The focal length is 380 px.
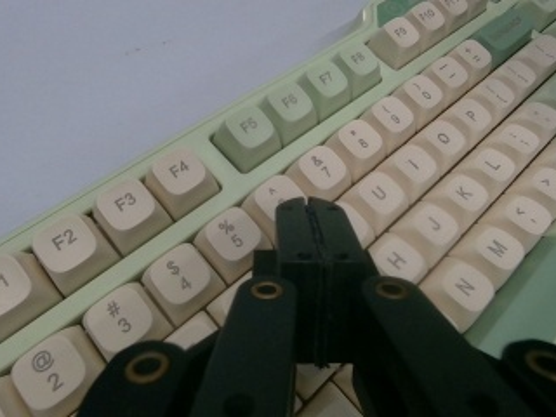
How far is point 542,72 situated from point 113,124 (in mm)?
194

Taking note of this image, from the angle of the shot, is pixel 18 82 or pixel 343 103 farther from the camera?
pixel 18 82

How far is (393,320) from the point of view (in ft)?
0.20

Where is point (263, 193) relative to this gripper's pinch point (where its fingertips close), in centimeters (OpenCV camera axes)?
(-1.1, -1.2, 0.4)

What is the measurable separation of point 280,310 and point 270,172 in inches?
2.78

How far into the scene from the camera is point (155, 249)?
11.2 centimetres

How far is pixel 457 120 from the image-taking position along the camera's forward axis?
14.7 cm

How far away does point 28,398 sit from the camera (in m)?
0.09

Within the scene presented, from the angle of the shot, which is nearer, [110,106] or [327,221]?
[327,221]

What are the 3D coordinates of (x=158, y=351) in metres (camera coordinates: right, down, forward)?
(-0.019, 0.023, 0.060)

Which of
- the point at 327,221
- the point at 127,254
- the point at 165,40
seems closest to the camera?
the point at 327,221

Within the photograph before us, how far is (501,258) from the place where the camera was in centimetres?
11.9

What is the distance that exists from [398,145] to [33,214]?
0.474ft

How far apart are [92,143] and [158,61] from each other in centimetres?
6.0

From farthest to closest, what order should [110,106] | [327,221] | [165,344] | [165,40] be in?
[165,40] > [110,106] > [327,221] > [165,344]

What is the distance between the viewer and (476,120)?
5.85 inches

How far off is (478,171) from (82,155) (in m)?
0.16

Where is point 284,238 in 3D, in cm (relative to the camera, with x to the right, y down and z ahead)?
(0.1, 0.7, 8.3)

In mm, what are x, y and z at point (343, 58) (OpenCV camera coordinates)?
(26, -59, 149)

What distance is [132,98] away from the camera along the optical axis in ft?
0.60

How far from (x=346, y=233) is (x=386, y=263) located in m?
0.04

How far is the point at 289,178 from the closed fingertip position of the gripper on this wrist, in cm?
2.0

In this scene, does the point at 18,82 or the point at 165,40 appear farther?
the point at 165,40

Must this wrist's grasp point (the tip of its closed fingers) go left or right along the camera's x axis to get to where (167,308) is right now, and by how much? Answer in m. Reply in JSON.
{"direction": "left", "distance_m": 0.036}

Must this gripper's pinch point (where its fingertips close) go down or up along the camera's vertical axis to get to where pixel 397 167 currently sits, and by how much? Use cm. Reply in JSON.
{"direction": "up", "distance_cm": 2.2}

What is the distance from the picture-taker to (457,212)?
0.415 ft

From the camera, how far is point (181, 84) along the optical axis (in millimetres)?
190
